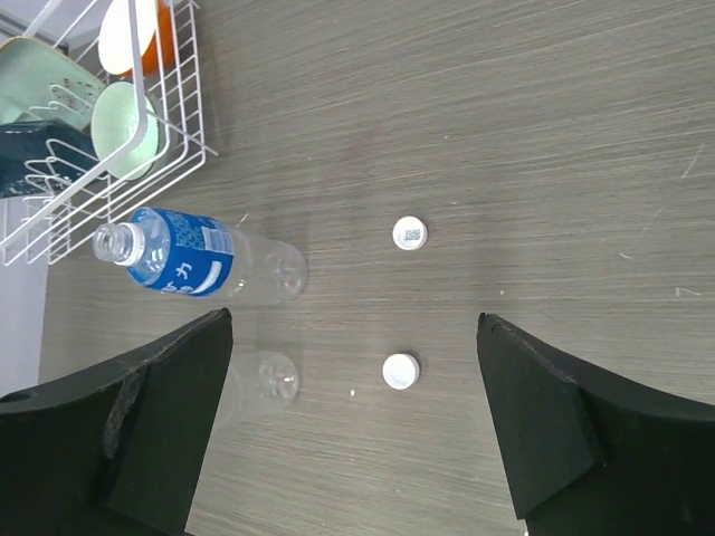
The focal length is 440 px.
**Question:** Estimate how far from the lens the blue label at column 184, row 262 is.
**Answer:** 33.0 centimetres

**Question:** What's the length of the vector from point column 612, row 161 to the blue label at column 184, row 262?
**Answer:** 34.0 centimetres

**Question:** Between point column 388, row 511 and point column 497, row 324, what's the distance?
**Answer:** 34.2 centimetres

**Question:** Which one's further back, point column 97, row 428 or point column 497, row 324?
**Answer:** point column 497, row 324

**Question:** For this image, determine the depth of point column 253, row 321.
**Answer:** 49.6 centimetres

